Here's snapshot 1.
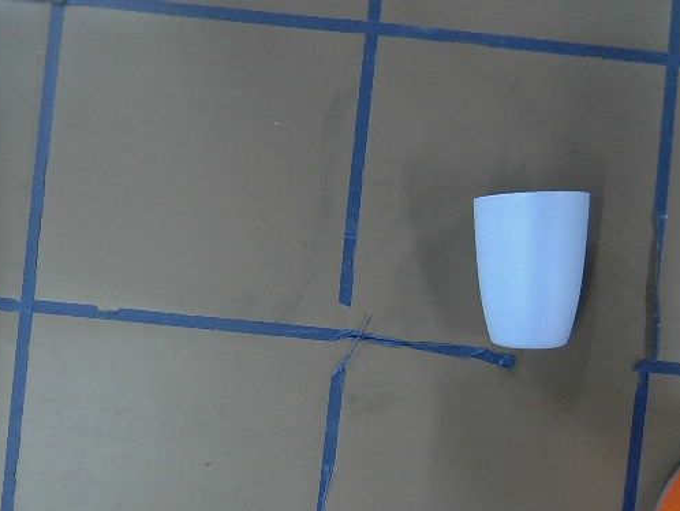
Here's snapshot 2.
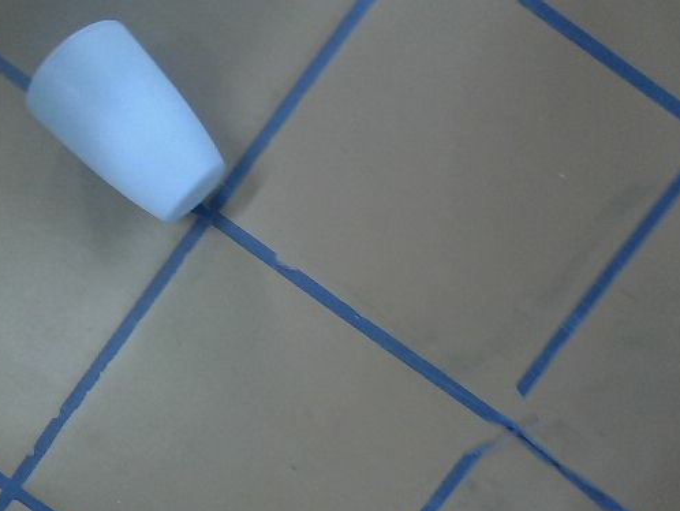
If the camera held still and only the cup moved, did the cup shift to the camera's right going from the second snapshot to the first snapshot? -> yes
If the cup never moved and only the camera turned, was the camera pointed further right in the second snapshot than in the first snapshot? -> yes
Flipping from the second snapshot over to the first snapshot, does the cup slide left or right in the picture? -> right
